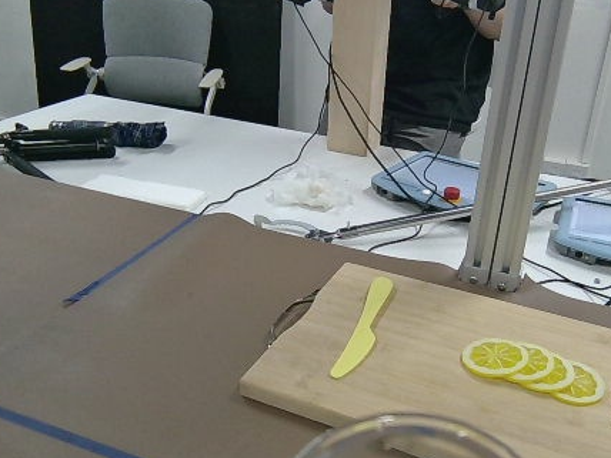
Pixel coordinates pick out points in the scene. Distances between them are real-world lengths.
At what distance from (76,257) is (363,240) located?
448 millimetres

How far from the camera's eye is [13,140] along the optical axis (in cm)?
129.7

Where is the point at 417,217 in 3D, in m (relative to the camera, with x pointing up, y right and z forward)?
(0.019, 0.183, 1.071)

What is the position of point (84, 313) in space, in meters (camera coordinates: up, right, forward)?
(-0.086, -0.225, 0.689)

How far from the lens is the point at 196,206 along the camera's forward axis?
116.8 centimetres

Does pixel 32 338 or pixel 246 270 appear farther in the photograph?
pixel 246 270

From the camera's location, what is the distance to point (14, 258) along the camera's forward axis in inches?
30.94

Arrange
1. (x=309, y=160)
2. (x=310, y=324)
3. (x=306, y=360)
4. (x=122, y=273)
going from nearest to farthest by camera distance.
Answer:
1. (x=306, y=360)
2. (x=310, y=324)
3. (x=122, y=273)
4. (x=309, y=160)

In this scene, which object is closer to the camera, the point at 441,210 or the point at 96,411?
the point at 96,411

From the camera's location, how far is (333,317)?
0.654 m

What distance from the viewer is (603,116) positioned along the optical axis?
240.8 centimetres

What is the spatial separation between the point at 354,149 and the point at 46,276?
0.812 meters

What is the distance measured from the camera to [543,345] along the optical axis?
62.1 cm

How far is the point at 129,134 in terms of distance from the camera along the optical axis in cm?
140.4

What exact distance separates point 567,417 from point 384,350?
168 millimetres

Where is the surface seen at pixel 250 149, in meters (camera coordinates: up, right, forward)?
(0.174, -0.119, 1.450)

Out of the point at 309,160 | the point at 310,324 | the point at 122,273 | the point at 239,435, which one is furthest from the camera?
the point at 309,160

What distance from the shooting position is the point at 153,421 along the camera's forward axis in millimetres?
550

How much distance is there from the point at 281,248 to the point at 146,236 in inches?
6.81

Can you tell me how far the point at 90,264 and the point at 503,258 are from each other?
46.8cm

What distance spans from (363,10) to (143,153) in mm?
537

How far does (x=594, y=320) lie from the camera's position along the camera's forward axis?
2.243 ft

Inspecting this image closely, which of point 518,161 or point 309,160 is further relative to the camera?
point 309,160
